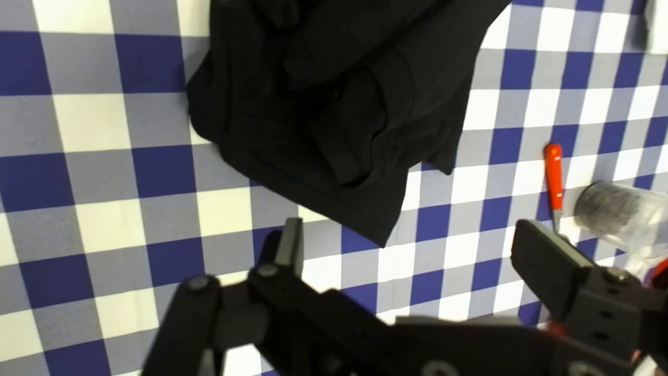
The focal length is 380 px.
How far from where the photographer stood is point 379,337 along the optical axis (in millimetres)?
82

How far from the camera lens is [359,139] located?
0.936ft

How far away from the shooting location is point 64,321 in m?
0.304

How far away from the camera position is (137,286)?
319mm

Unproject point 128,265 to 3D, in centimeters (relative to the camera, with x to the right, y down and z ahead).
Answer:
(-16.7, 6.1, 31.0)

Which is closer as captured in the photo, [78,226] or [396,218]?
[78,226]

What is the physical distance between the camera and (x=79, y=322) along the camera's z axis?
1.013ft

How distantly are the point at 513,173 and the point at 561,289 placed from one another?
35.1cm

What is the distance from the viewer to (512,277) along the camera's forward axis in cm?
50.8

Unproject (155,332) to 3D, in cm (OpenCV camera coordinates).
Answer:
(-15.8, 12.6, 33.7)

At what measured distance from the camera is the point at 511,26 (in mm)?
388

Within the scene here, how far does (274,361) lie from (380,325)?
40mm

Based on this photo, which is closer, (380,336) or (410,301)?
(380,336)

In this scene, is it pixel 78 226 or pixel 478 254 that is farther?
pixel 478 254

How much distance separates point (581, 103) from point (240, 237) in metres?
0.424

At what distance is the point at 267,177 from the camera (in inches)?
12.83

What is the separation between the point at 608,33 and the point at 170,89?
47.9cm
